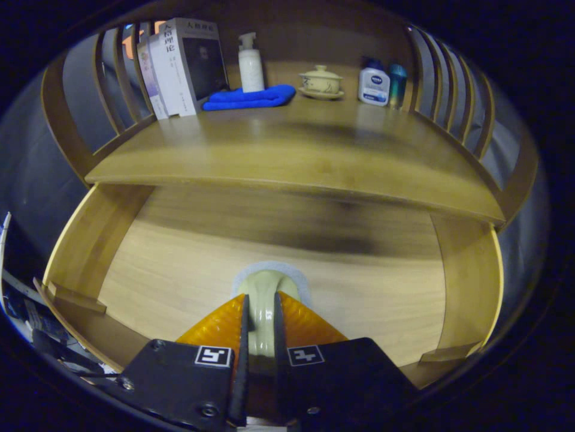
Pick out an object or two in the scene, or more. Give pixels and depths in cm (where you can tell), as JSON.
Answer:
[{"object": "folded blue cloth", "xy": [250, 97], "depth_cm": 24.2}, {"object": "white pump bottle", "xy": [251, 63]}, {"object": "countertop", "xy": [294, 162], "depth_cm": 14.0}, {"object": "lidded cup", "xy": [320, 81], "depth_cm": 25.2}, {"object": "slimmer teal bottle", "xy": [397, 84]}]

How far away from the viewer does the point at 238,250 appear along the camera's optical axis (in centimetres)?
22.4

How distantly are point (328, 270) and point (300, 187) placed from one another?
5.08 inches

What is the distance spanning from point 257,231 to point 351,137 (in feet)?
0.556

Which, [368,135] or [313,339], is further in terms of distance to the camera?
[368,135]

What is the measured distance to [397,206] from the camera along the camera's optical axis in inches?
4.95

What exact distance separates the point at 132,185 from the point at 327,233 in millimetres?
309

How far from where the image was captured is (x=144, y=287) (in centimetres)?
18.0

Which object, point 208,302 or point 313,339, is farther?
point 208,302

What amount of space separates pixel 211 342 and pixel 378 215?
0.269 meters

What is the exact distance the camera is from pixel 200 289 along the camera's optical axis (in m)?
0.188

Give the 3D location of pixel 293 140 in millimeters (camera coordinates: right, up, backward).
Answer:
(7, 79, -165)

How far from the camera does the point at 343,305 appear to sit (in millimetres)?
180

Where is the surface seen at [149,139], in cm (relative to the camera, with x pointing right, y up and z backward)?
(-19.0, 12.7, -19.8)

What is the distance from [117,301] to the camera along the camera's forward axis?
156 millimetres

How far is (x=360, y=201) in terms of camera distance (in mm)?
127

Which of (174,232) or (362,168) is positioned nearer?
(362,168)

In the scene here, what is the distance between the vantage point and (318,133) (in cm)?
17.9
